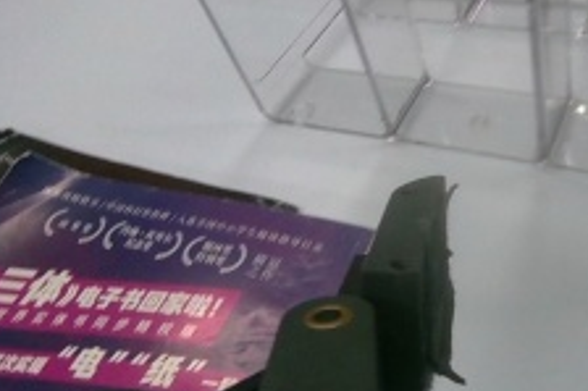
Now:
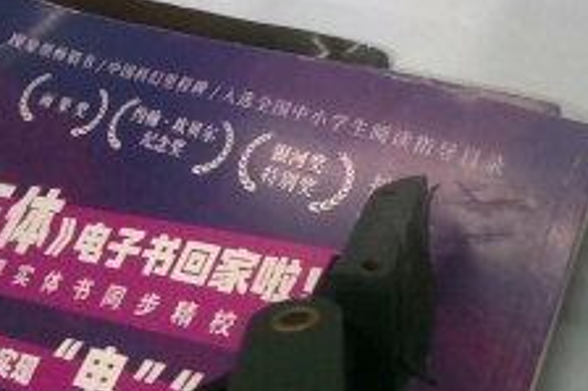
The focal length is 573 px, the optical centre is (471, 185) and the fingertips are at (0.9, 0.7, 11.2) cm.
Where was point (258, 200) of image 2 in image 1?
[193, 269]
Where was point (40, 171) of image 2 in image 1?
[56, 262]
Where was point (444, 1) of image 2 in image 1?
[335, 182]
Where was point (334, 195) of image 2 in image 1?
[233, 265]
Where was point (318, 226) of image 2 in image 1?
[226, 280]
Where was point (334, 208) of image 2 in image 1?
[233, 271]
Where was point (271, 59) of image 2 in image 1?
[208, 200]
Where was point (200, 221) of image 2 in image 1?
[158, 282]
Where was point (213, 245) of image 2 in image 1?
[164, 292]
